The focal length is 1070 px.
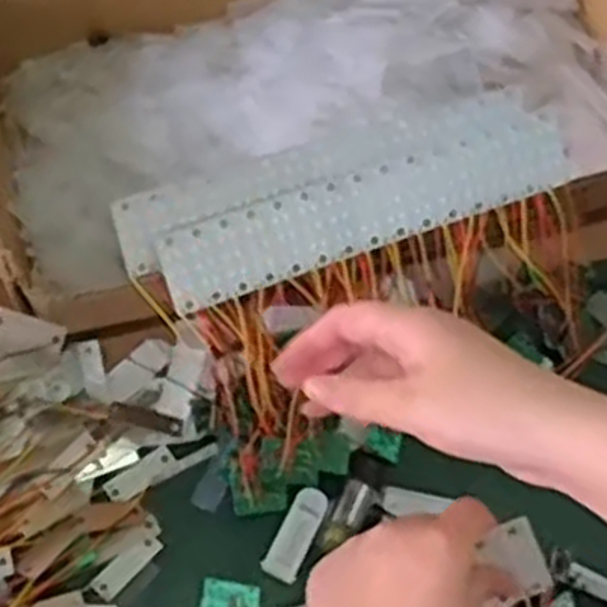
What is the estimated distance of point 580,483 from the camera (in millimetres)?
426

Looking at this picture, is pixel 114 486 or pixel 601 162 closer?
pixel 114 486

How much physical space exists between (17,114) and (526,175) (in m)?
0.326

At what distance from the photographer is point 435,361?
43.9 centimetres

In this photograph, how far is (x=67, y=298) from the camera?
0.597 meters

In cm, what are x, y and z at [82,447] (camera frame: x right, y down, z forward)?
(-13.2, 8.6, 62.9)

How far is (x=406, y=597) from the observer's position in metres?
0.432

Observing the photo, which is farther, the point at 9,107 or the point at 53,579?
the point at 9,107

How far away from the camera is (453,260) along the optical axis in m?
0.647

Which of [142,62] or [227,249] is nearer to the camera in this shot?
[227,249]

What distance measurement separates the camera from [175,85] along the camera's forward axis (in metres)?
0.694

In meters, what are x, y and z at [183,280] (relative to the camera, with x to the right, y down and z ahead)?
(-0.067, -0.013, 0.589)

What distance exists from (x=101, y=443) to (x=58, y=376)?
0.172ft

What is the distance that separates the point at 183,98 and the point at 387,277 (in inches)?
7.12

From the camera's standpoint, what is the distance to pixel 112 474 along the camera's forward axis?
25.28 inches

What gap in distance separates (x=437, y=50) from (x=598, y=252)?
18.0 cm

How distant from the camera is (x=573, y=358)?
2.284 ft

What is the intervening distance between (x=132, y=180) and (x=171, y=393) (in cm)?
13.7

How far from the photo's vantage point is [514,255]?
651 millimetres

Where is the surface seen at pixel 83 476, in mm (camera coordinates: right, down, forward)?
(-132, 104, 633)

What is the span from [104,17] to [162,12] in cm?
3.9
